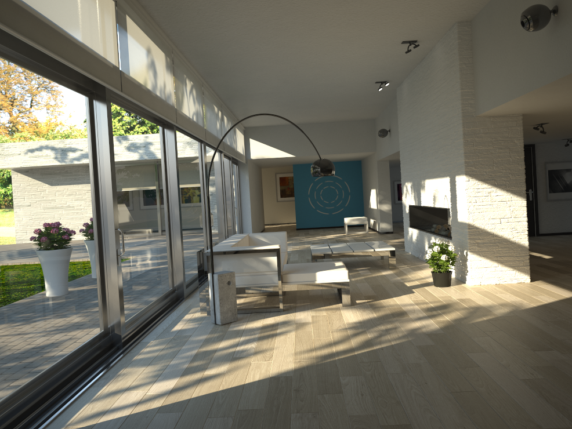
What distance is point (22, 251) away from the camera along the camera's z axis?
3.08 metres

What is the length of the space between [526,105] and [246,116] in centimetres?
742

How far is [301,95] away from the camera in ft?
32.0

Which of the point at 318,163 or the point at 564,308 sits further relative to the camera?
the point at 318,163

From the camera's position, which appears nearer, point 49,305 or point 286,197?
point 49,305

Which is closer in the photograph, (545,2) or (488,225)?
(545,2)

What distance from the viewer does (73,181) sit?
3806 millimetres

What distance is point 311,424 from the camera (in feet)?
8.63

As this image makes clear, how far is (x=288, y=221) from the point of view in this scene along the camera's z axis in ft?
69.0

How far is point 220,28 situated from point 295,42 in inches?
41.9

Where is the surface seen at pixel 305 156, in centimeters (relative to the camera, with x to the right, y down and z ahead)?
(52, -156, 1376)

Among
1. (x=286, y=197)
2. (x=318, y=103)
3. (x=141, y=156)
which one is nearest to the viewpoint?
(x=141, y=156)

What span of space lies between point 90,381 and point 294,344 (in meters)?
1.49

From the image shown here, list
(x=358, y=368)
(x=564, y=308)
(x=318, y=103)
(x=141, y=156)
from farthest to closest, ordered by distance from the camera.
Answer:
(x=318, y=103), (x=141, y=156), (x=564, y=308), (x=358, y=368)

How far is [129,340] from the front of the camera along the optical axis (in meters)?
4.43

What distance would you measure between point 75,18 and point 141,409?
2514 mm

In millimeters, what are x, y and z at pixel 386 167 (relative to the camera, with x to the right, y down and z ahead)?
(2652, -1254, 13609)

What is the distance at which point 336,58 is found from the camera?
283 inches

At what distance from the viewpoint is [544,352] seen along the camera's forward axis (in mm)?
3506

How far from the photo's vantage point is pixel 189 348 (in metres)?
4.10

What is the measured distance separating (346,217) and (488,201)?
440 inches

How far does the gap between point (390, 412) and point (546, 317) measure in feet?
7.83

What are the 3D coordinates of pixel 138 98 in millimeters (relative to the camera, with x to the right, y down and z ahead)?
(-1342, -1053, 4663)
